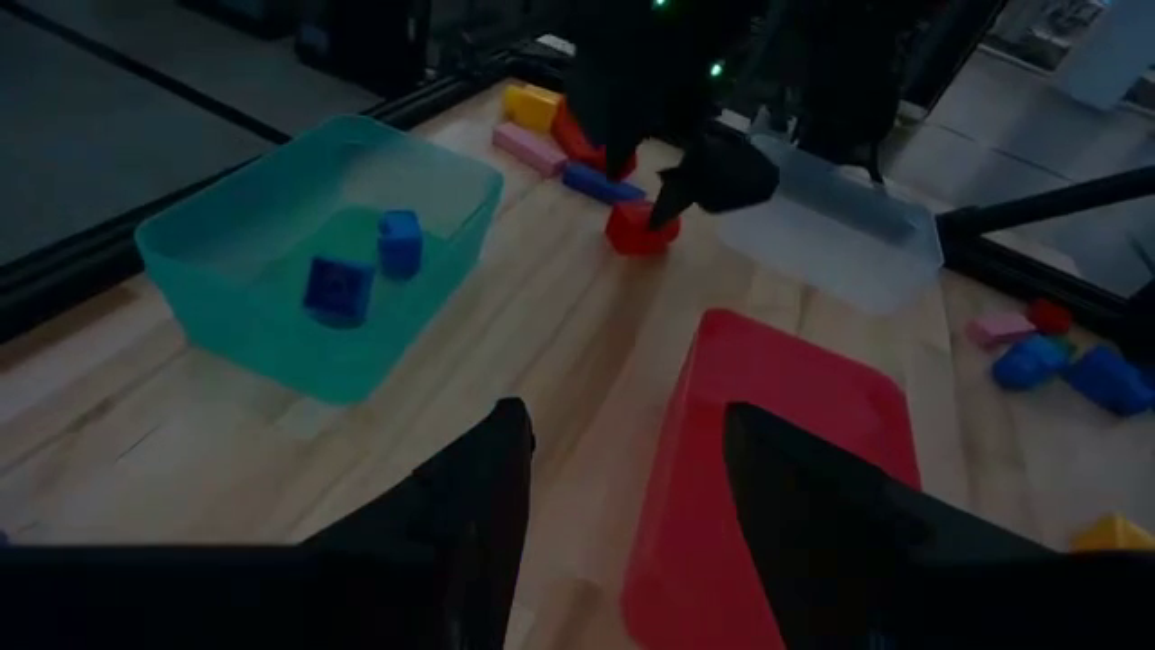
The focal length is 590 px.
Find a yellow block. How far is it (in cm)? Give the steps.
Pixel: (531, 102)
Edge pixels: (505, 98), (554, 114)
Size in pixels = √((554 − 505)² + (114 − 98)²) = 52 px
True size ≈ 5.4 cm
Depth = focal length × true size / size in pixels = 590 × 5.4 / 52 = 61.3 cm
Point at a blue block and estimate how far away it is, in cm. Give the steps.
Pixel: (338, 289)
Edge pixels: (308, 286), (368, 298)
Size in pixels = √((368 − 308)² + (298 − 286)²) = 61 px
True size ≈ 3.4 cm
Depth = focal length × true size / size in pixels = 590 × 3.4 / 61 = 32.9 cm
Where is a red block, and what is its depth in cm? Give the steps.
Pixel: (636, 241)
Edge pixels: (605, 228), (679, 228)
Size in pixels = 679 − 605 = 74 px
True size ≈ 6.4 cm
Depth = focal length × true size / size in pixels = 590 × 6.4 / 74 = 51.0 cm
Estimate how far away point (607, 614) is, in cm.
27.0
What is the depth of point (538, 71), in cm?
68.4
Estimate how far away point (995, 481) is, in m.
0.41
